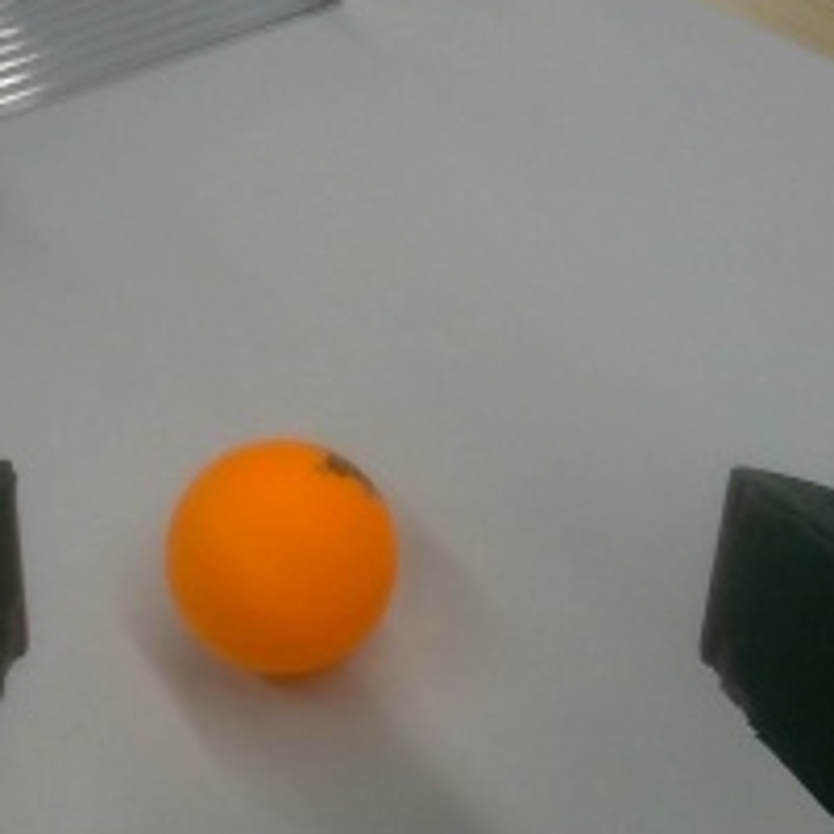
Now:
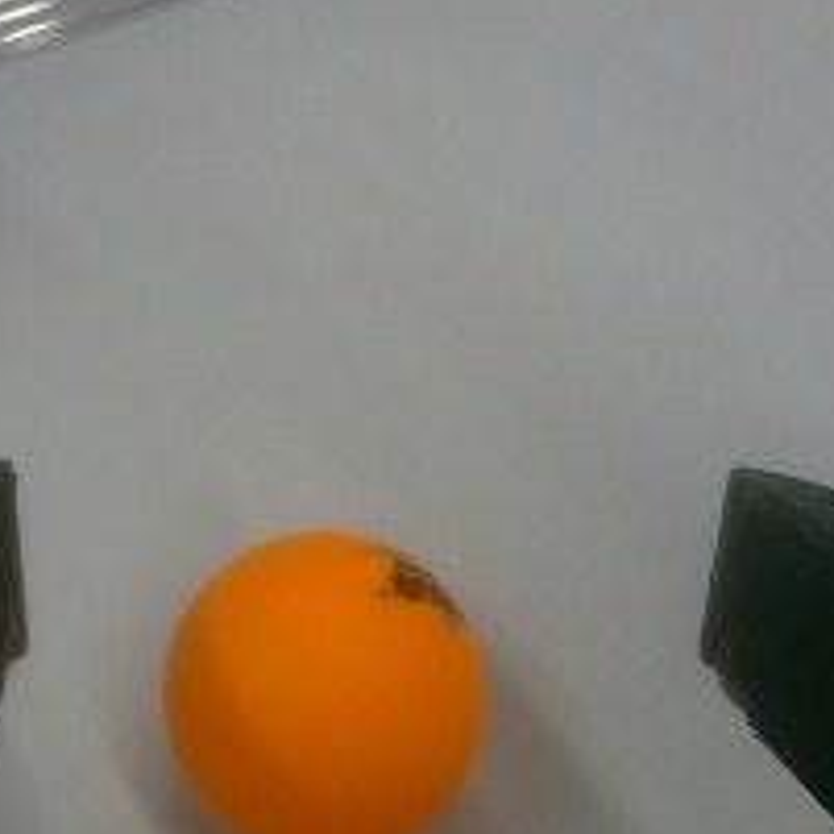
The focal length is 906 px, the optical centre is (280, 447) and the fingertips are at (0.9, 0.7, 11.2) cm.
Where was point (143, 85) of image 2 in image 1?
[139, 129]
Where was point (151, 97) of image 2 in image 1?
[146, 139]
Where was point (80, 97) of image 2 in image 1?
[87, 140]
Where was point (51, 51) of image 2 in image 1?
[62, 103]
